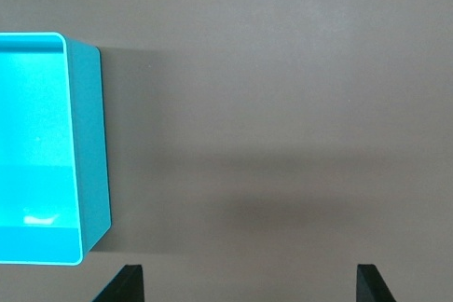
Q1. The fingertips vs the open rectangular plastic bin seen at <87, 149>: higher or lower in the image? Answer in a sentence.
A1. The fingertips are lower in the image.

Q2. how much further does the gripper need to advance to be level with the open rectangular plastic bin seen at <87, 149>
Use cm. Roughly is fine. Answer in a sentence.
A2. Depth-wise, along the approach, the open rectangular plastic bin seen at <87, 149> lies in front of the fingers by 36 cm.

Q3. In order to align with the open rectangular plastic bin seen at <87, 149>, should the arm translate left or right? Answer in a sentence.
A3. Compared with the jaws, the open rectangular plastic bin seen at <87, 149> is off to the left.

